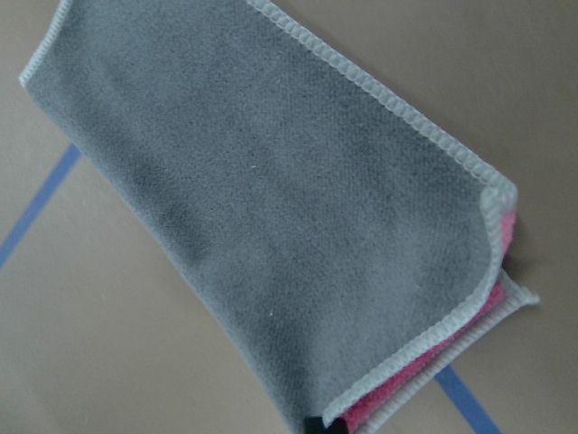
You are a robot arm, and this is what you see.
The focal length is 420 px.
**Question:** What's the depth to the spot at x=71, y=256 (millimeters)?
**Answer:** 274 mm

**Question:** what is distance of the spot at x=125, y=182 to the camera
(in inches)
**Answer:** 8.6 in

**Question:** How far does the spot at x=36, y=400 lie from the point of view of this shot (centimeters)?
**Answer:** 33.6 cm

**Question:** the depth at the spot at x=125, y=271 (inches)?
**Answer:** 10.1 in

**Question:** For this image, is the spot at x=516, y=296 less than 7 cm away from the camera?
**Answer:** no

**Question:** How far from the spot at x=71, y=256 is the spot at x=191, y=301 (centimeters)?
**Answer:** 9.6 cm

